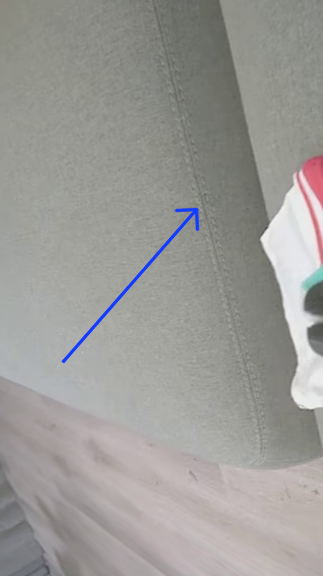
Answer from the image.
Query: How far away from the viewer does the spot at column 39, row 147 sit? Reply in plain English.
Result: Approximately 0.569 meters.
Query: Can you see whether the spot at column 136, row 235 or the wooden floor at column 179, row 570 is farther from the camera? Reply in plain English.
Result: The wooden floor at column 179, row 570 is more distant.
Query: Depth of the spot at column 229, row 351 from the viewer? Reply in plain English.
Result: The spot at column 229, row 351 sits about 0.457 meters away.
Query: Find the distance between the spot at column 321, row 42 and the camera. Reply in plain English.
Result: It's about 0.244 meters away.
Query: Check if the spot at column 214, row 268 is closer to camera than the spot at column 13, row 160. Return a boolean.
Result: true
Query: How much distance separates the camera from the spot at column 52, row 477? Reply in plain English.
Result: I'd say 2.621 meters.
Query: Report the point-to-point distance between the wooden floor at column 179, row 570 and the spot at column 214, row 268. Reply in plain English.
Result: 1.593 meters
